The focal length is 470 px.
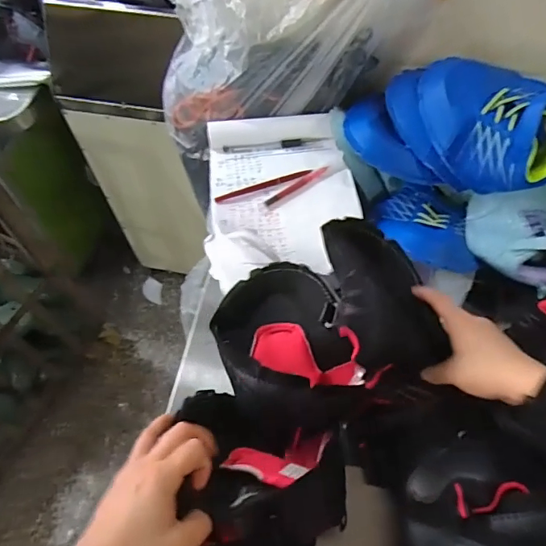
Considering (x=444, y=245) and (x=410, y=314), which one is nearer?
(x=410, y=314)

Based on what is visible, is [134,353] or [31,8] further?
[134,353]

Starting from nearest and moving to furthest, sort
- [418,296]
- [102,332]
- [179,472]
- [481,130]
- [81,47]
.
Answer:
[179,472]
[418,296]
[481,130]
[81,47]
[102,332]

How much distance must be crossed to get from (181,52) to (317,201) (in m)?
0.346

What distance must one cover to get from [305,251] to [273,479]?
11.22 inches

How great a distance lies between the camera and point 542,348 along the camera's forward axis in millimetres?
580

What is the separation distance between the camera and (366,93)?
2.329 ft

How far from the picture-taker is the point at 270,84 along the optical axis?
2.146 feet

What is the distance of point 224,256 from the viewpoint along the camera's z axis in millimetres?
604

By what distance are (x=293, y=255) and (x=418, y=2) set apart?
0.363 meters

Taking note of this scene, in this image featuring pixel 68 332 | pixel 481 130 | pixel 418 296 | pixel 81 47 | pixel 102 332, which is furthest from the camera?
pixel 102 332

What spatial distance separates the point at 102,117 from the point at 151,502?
2.957 feet

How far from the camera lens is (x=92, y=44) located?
94.3cm

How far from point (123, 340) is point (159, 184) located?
531mm

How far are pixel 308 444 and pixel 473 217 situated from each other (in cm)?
39.0

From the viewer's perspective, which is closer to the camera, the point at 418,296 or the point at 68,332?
the point at 418,296

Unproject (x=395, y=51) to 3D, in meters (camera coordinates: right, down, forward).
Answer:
(0.171, -0.309, 0.665)

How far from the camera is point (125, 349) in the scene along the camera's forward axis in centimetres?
146.6

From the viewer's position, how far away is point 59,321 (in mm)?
1116

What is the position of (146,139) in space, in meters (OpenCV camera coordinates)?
(-0.290, -0.306, 1.091)

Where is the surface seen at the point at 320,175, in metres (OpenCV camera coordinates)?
(0.065, -0.133, 0.653)

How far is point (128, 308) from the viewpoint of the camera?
1.558 metres

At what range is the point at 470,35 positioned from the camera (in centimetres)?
66.6
